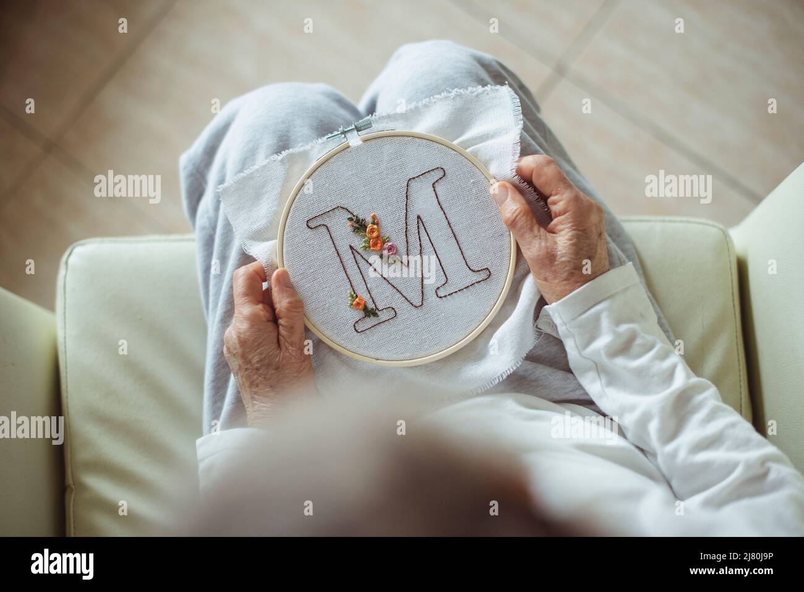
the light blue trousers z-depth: 787 millimetres
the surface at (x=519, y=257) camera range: 735 millimetres
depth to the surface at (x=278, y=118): 782 millimetres
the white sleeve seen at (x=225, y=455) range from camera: 681 millimetres
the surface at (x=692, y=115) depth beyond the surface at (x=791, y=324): 327 millimetres
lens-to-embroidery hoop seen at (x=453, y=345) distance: 725 millimetres
